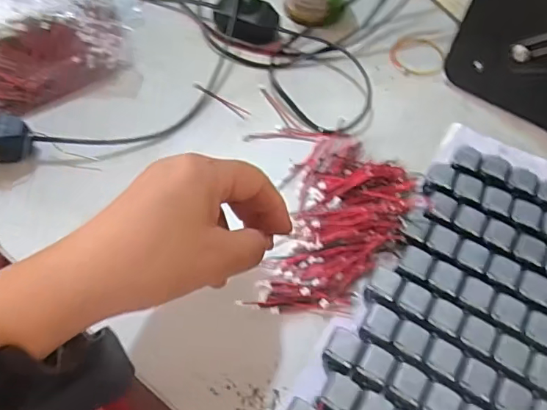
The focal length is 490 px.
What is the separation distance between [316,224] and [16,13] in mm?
286

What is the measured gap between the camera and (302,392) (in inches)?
11.52

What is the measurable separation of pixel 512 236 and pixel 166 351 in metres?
0.23

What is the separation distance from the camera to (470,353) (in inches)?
11.43

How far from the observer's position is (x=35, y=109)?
38.7 cm

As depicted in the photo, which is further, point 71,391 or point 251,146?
point 251,146

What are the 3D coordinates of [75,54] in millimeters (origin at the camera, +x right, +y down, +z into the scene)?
(-160, -122, 390)

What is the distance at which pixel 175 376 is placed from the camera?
0.963 feet

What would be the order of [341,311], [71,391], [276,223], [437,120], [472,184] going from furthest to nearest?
[437,120]
[472,184]
[341,311]
[276,223]
[71,391]

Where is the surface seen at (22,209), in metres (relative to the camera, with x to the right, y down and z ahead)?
(-0.181, 0.003, 0.351)

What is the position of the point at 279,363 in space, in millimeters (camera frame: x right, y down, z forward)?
(3, 95, 300)

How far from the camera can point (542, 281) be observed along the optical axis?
0.31m

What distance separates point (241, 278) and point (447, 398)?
137mm

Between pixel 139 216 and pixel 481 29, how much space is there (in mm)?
291

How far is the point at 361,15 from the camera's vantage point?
1.442 feet

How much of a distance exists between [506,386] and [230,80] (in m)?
0.29

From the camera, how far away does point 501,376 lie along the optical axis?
28.4 cm

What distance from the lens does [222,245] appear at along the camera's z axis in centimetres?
23.6

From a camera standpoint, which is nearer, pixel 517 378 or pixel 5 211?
pixel 517 378

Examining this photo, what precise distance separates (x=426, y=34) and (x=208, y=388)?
1.132 feet

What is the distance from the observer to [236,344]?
1.001ft

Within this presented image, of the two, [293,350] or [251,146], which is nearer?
[293,350]

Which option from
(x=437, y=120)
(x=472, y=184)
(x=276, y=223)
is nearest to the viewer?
(x=276, y=223)
